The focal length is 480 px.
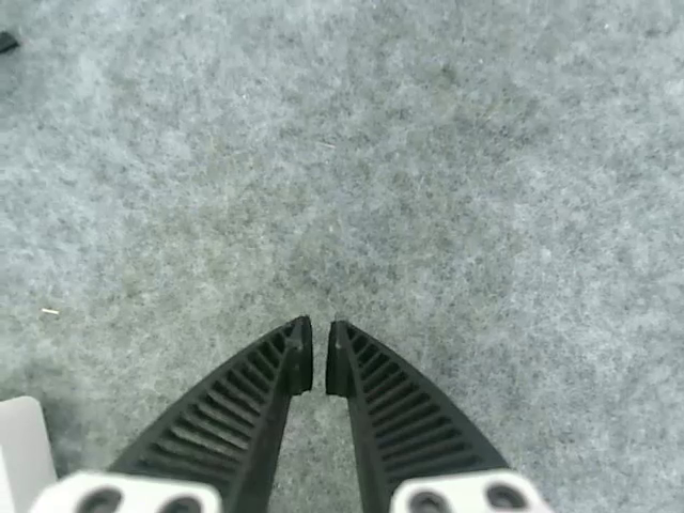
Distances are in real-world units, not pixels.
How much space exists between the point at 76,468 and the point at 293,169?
99 millimetres

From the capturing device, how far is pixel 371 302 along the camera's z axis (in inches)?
5.35

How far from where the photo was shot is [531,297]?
138mm

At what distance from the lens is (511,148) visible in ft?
0.465

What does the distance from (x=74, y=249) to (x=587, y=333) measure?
0.476 feet

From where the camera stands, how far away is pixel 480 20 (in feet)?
0.474

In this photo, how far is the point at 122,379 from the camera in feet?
0.430

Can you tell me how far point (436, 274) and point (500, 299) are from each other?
2.0cm

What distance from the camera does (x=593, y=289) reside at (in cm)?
14.0

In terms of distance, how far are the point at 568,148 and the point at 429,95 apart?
0.143 ft

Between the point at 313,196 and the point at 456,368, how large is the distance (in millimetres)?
63

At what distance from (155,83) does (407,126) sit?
0.073 meters

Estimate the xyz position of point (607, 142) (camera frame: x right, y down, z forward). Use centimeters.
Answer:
(8.0, -3.2, 14.4)

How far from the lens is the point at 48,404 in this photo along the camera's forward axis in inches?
5.12

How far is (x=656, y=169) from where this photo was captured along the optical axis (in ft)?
0.472

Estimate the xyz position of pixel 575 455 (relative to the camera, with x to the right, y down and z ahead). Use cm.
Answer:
(6.6, 5.7, 13.5)

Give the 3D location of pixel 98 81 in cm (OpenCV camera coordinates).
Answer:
(-6.7, -4.8, 13.7)

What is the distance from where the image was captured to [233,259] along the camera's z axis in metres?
0.135
